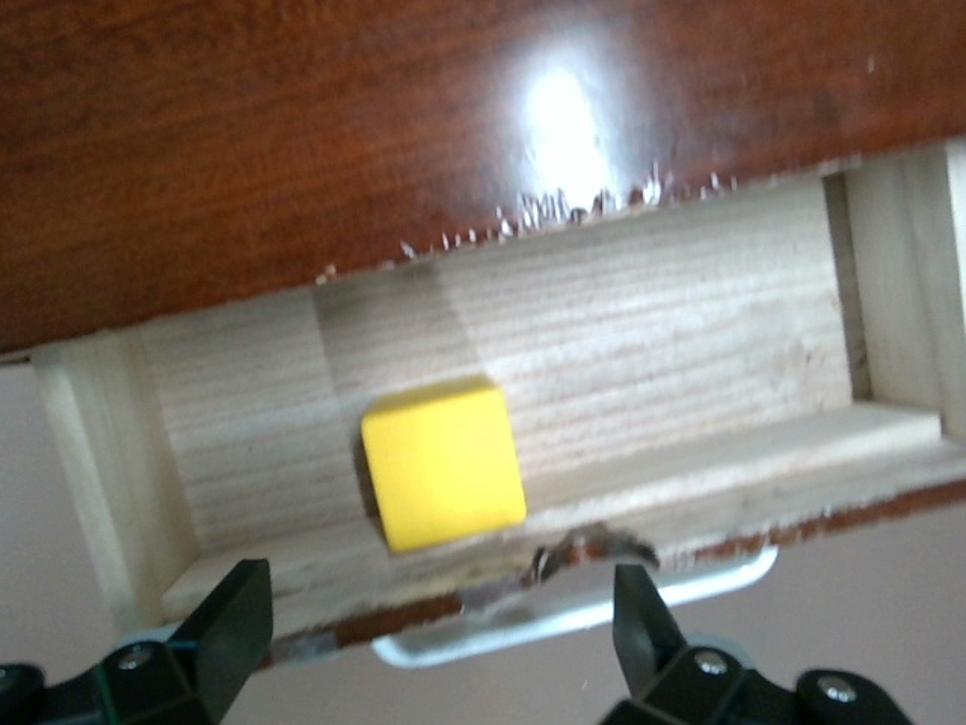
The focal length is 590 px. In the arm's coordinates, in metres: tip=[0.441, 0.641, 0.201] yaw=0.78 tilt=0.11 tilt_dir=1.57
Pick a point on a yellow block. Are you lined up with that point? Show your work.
Yellow block: pixel (441, 453)
Where the gripper would land: (446, 527)
Gap right in the picture ~ -0.002 m
Gap up in the picture ~ 0.027 m
Picture right, in the arm's axes = (cos(yaw), sin(yaw)) = (cos(0.78), sin(0.78)) = (0.711, 0.703)
Picture up, in the arm's axes = (-sin(yaw), cos(yaw)) = (-0.703, 0.711)
Move = gap right * picture right + gap up * picture up = -0.002 * (0.711, 0.703) + 0.027 * (-0.703, 0.711) = (-0.020, 0.018) m
New position = tip + move = (0.441, 0.641) + (-0.020, 0.018) = (0.421, 0.659) m
Length of the move = sqrt((-0.020)**2 + 0.018**2) = 0.027 m
Lined up (within 0.02 m)? 0.027 >= 0.02, so no
